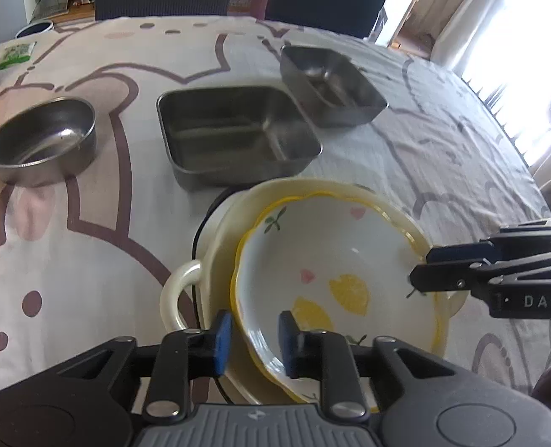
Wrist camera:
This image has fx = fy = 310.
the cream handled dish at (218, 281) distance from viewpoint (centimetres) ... 17.4
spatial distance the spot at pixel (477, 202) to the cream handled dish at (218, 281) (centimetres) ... 41.2
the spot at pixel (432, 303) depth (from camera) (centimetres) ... 20.3
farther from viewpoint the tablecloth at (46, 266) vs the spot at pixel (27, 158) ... spot at pixel (27, 158)
